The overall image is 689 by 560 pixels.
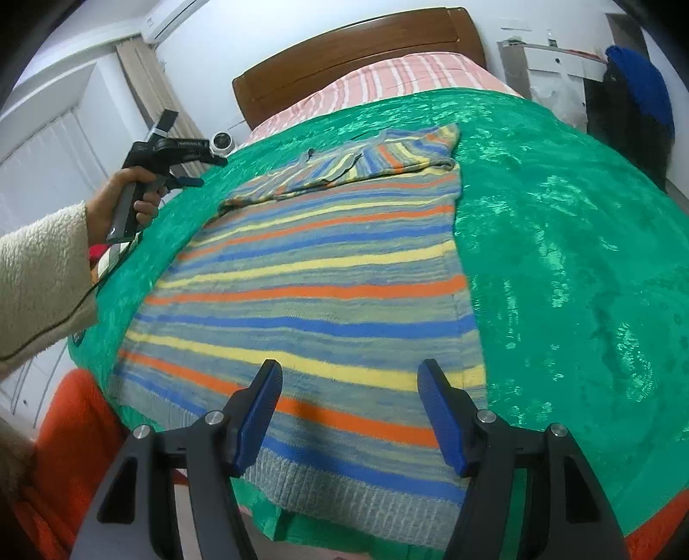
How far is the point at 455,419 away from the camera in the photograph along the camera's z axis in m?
0.073

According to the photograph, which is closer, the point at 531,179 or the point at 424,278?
the point at 424,278

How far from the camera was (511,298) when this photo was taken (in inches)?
5.11

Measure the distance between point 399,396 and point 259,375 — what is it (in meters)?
0.064

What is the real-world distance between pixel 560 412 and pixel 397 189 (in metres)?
0.236

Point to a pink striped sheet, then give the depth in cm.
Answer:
(400, 73), 102.7 cm

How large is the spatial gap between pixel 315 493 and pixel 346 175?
1.073 feet

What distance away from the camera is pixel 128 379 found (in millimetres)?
202

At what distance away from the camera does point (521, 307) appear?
0.406 ft

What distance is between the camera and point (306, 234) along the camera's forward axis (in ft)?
0.783

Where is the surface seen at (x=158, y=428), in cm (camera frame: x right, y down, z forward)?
(-15.3, 10.7, 15.2)

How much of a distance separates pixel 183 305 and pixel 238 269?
0.250 feet

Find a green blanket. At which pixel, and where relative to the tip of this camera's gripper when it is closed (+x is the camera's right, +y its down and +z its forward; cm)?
(560,258), offset (13.7, -6.1, 0.2)

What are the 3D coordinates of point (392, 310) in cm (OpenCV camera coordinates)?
(2.5, 0.9, 14.9)

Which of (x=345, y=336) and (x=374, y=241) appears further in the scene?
(x=374, y=241)

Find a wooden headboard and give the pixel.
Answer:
[344, 48]

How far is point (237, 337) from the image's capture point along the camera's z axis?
178 millimetres

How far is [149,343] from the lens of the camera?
221 mm

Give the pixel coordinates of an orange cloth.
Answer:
[72,431]

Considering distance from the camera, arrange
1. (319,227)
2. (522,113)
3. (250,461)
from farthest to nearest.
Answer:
(522,113) > (319,227) > (250,461)

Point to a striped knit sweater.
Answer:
[309,275]

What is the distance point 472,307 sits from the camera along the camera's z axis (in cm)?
13.2
